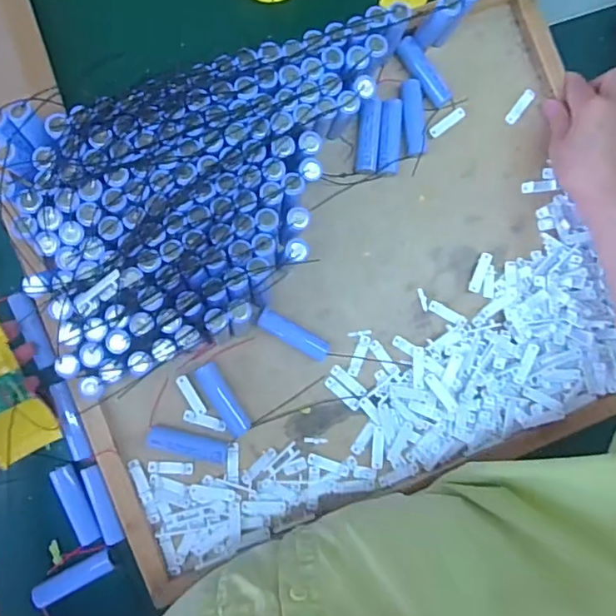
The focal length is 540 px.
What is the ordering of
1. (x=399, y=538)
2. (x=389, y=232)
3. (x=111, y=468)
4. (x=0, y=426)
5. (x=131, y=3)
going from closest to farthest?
(x=399, y=538) < (x=0, y=426) < (x=111, y=468) < (x=389, y=232) < (x=131, y=3)

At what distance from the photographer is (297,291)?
0.480 meters

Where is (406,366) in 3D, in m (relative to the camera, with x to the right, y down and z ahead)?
(0.086, 0.051, 0.475)

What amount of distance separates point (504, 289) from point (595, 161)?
0.125 meters

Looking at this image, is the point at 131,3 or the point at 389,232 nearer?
the point at 389,232

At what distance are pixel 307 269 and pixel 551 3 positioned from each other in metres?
0.374

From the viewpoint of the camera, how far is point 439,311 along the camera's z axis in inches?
19.12

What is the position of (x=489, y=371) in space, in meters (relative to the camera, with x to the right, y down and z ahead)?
(0.158, 0.055, 0.473)

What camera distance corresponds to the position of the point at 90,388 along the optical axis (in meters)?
0.393

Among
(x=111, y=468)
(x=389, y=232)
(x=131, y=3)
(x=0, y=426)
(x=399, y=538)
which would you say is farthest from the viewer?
(x=131, y=3)

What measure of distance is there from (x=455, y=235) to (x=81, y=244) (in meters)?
0.311

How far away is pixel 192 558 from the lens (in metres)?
0.453

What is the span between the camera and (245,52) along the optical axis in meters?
0.414

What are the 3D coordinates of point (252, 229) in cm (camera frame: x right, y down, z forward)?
(-4.2, -6.0, 41.3)

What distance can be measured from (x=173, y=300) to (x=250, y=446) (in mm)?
148

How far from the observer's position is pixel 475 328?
0.483 meters

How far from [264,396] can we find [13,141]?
0.274 m

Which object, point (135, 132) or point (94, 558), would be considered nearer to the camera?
point (135, 132)

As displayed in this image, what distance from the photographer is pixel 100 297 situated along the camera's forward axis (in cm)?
39.3

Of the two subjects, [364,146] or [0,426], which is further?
[364,146]

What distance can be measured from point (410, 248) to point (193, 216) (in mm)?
195

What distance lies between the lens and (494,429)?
18.75 inches

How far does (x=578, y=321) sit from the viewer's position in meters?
0.473
